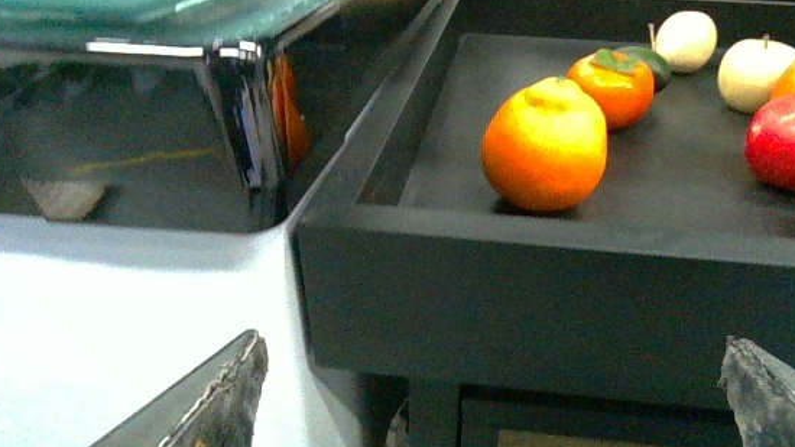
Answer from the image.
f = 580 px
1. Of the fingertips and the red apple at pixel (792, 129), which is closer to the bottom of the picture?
the fingertips
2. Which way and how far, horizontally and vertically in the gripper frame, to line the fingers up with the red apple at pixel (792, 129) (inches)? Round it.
10 in right, 3 in down
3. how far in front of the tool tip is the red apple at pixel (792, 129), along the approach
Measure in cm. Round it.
34 cm
